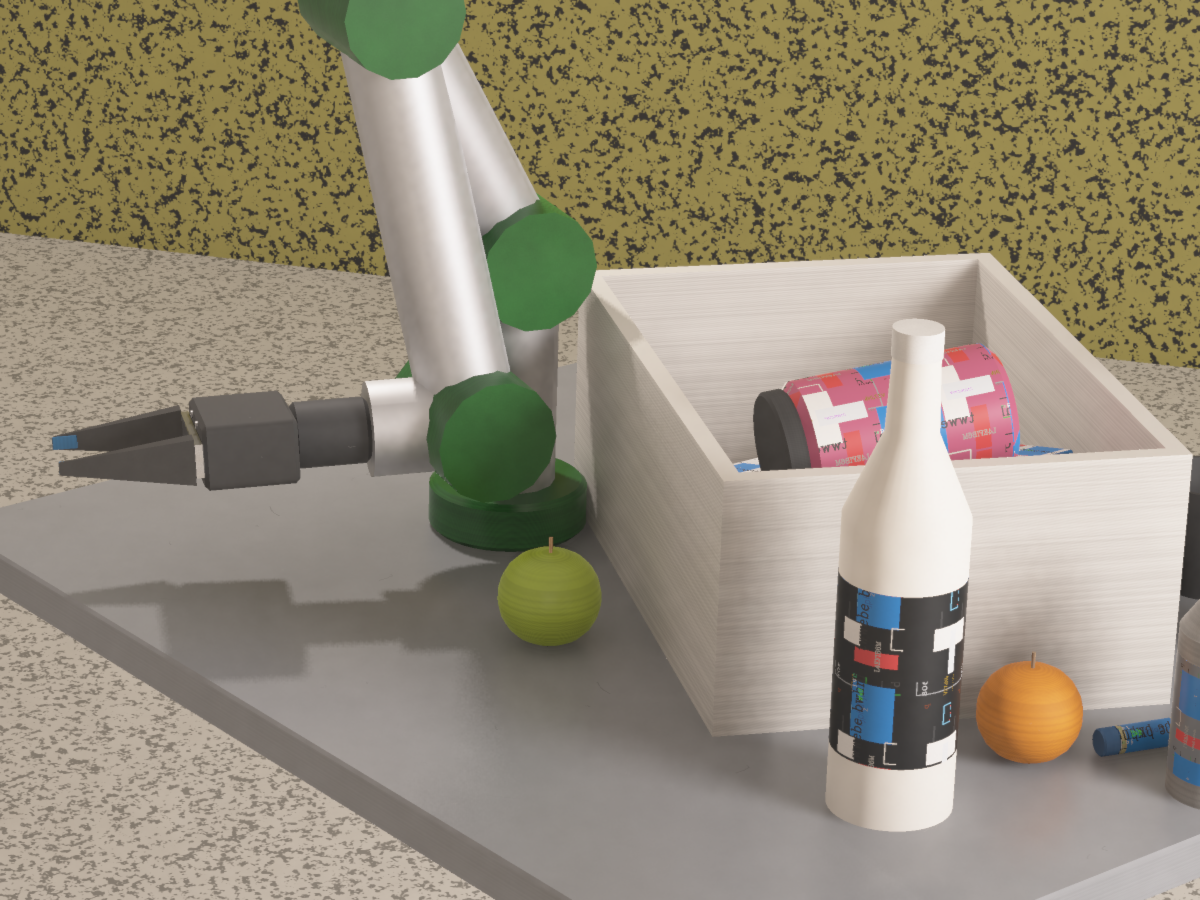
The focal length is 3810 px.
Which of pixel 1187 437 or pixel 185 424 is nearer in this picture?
pixel 185 424

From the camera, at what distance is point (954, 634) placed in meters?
2.21

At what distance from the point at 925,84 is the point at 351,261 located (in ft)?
2.82

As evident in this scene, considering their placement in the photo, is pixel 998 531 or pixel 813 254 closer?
pixel 998 531

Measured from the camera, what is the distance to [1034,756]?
7.578ft

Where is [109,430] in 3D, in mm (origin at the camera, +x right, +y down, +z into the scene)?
(-328, -13, 2545)

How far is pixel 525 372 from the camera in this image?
2595mm

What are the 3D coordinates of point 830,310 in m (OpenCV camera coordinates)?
(0.163, -0.099, 2.695)

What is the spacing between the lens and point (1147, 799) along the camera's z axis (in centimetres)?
229.1

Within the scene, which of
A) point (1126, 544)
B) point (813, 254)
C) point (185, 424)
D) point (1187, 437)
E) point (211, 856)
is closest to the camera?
point (1126, 544)

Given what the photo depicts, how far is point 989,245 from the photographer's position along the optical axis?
5.07m

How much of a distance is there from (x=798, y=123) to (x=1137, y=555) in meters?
2.75

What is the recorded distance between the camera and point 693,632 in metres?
2.39

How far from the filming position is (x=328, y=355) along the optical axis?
5.00 meters

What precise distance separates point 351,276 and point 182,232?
0.26 metres

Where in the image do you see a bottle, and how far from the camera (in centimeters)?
(901, 609), 219.0 centimeters

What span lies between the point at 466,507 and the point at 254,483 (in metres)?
0.18

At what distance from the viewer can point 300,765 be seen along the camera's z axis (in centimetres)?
234.3
